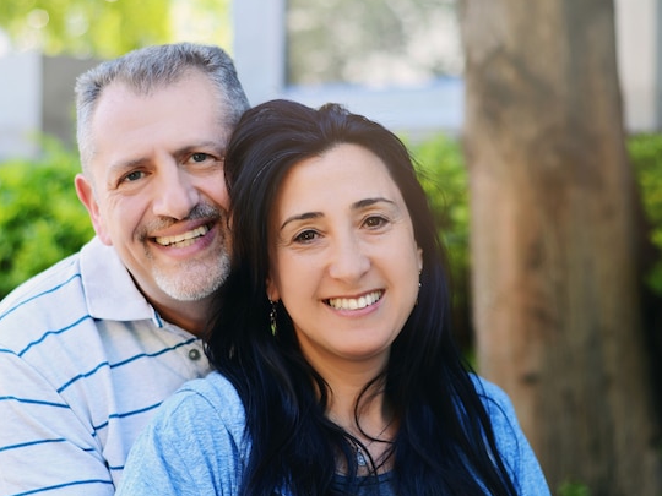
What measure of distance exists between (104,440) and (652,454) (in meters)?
2.82

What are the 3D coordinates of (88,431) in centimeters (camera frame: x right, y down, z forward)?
(-58, 44, 238)

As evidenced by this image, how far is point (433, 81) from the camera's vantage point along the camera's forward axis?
23.8 feet

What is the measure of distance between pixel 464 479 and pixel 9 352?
112 cm

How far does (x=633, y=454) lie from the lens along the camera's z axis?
429 cm

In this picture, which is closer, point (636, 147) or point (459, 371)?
point (459, 371)

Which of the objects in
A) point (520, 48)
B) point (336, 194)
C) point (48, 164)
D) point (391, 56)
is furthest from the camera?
point (391, 56)

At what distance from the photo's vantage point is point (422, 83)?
7273 millimetres

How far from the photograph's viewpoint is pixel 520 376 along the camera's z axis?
4.07 metres

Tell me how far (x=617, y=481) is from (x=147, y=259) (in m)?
2.60

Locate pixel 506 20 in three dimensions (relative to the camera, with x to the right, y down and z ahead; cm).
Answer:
(71, -92, 401)

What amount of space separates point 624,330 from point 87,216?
2654 mm

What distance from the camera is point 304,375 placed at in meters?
2.41

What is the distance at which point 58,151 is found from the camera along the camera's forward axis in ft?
21.2

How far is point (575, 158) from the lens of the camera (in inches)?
158

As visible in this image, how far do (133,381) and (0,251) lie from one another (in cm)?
305

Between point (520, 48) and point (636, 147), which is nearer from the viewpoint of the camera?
point (520, 48)

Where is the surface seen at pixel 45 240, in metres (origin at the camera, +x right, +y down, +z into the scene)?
(-1.43, -0.04, 4.96)

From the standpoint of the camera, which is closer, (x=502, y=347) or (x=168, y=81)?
(x=168, y=81)

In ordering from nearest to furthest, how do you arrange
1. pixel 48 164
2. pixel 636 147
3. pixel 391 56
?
pixel 636 147 < pixel 48 164 < pixel 391 56

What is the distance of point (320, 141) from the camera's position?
2324 millimetres

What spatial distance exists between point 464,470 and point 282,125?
0.93 meters

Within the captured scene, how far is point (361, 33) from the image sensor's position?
24.3 ft
